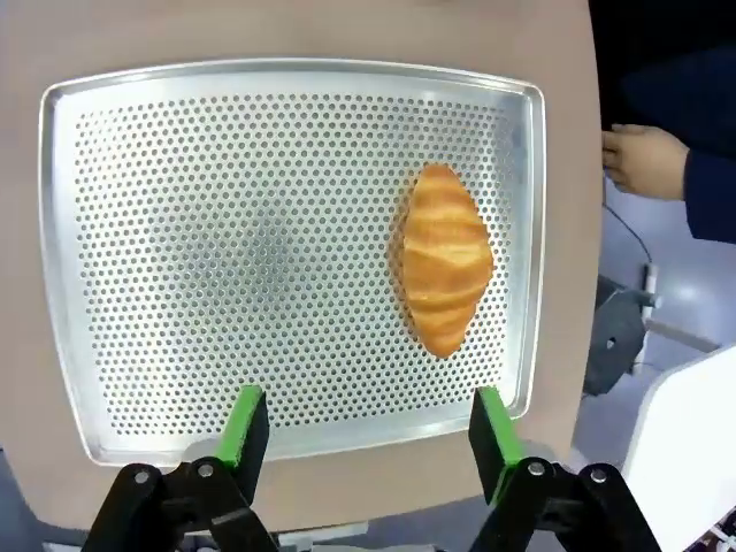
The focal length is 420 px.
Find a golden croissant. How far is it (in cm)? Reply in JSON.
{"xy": [449, 258], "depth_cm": 27.8}
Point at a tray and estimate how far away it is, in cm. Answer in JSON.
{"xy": [223, 198], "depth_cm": 27.9}
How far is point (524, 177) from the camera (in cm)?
33.4
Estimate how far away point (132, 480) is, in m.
0.082
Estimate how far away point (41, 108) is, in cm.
21.9
